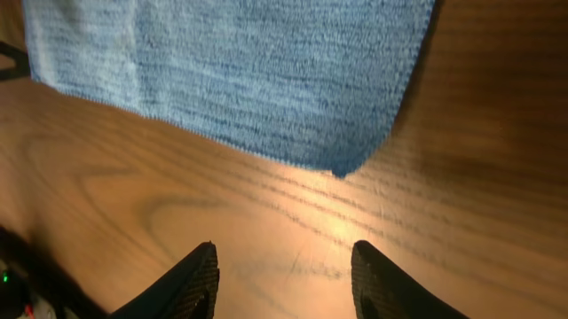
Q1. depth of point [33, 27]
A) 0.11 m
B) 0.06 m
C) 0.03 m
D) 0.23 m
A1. D

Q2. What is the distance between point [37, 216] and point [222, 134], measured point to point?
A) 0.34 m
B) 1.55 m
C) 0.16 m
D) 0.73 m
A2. A

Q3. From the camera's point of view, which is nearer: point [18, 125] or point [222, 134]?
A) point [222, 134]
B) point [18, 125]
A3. A

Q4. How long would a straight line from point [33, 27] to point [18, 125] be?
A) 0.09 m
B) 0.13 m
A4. B

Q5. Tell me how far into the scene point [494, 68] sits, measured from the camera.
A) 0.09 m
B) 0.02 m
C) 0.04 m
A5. A

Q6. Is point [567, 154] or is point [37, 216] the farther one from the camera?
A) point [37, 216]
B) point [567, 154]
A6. A

